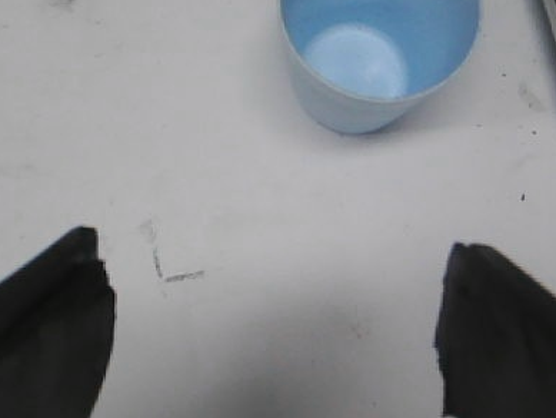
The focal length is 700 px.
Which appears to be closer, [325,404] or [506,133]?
[325,404]

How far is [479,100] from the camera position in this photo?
331mm

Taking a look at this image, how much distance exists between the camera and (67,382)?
98mm

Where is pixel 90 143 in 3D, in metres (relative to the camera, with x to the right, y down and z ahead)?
(-0.086, -0.030, 0.321)

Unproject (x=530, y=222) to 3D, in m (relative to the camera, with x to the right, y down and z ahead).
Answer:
(0.115, 0.006, 0.320)

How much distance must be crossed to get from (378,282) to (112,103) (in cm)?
14.6

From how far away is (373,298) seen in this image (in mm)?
313

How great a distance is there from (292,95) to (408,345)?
0.406 feet

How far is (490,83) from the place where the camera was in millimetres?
332

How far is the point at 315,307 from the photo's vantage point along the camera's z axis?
0.31 metres

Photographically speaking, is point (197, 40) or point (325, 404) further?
point (197, 40)

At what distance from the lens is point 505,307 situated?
0.312ft

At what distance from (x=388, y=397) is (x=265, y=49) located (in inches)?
6.52

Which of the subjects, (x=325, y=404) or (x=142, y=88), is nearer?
(x=325, y=404)

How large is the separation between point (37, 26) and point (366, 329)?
0.681 ft

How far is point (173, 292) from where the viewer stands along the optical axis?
1.021 feet

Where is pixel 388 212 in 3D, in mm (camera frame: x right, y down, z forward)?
(50, 2, 320)

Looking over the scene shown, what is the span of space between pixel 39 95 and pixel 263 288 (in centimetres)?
13.7

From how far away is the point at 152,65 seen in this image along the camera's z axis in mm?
329

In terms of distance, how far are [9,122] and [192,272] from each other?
10.9 centimetres

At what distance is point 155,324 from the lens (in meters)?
0.31
